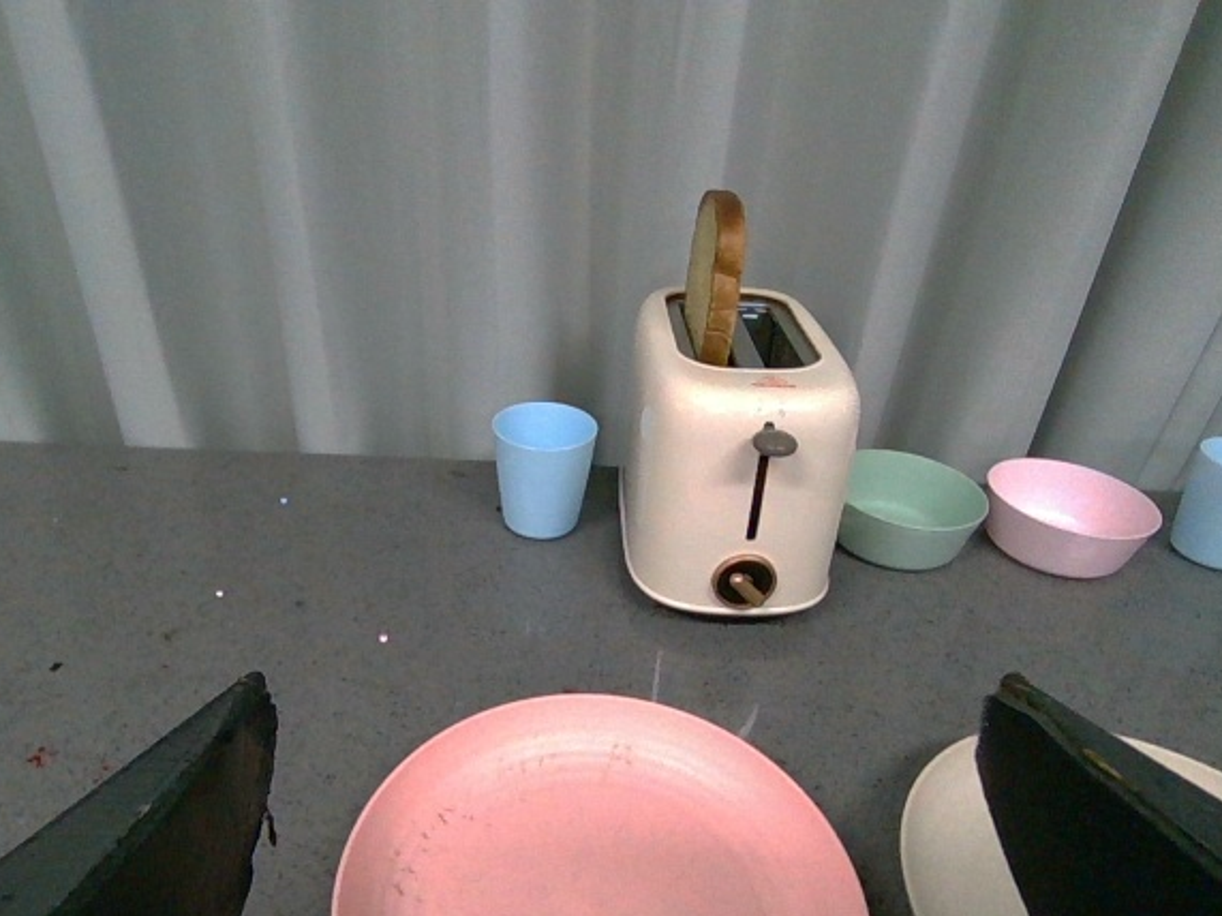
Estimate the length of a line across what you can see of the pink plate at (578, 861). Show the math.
True span ≈ 22.2 cm
Opposite edges: (341, 861), (848, 861)
Span in pixels = 848 - 341 = 507 px
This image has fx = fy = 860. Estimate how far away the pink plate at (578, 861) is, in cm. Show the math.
Depth = focal length × true span / span in pixels = 860 × 22.2 / 507 = 37.7 cm
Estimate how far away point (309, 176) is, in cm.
62.2
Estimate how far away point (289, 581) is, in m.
0.585
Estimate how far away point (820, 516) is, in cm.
51.4
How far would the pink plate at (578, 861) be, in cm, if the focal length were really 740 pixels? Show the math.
Depth = focal length × true span / span in pixels = 740 × 22.2 / 507 = 32.4 cm
